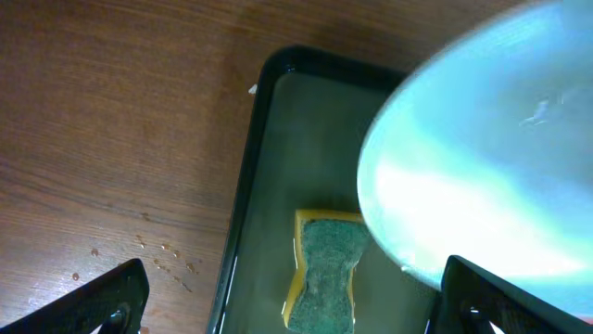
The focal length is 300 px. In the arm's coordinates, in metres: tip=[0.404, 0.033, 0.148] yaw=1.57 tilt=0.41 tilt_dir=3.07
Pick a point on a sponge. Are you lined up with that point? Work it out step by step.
Sponge: pixel (332, 237)
Where the gripper would land: (290, 199)
Offset right in the picture ≈ 0.031 m
Offset up in the picture ≈ -0.025 m
Picture right, in the arm's axes = (cos(yaw), sin(yaw)) = (cos(1.57), sin(1.57)) = (0.001, 1.000)
Picture up, in the arm's axes = (-sin(yaw), cos(yaw)) = (-1.000, 0.001)
Move = offset right * picture right + offset up * picture up = 0.031 * (0.001, 1.000) + (-0.025) * (-1.000, 0.001) = (0.025, 0.031) m
Target = tip + move = (0.404, 0.033) + (0.025, 0.031) = (0.429, 0.064) m
Length of the move = sqrt(0.025^2 + 0.031^2) = 0.040 m
Lined up (within 0.02 m)? 0.040 >= 0.02, so no
